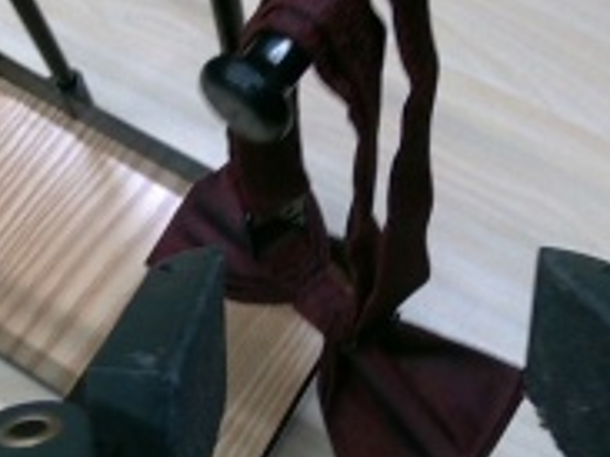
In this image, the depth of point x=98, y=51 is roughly 0.336 m.
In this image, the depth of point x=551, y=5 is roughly 0.351 m.
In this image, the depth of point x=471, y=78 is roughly 0.331 m.
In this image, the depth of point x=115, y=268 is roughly 0.278 m.
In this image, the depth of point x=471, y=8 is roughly 0.350 m.
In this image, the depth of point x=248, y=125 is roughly 0.095 m.
